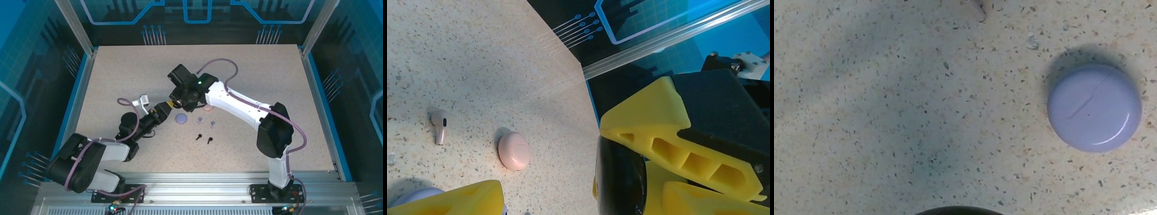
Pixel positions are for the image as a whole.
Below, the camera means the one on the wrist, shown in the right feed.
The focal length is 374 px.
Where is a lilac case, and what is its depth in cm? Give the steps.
Location: (1095, 108)
Edge pixels: (1048, 108), (1141, 108)
Apparent size = 1141 - 1048 = 93 px
Physical size ~ 4.7 cm
Depth = focal length * physical size / apparent size = 374 * 4.7 / 93 = 18.9 cm
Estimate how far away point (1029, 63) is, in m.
0.227
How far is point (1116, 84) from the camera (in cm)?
18.8
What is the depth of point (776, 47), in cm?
34.5
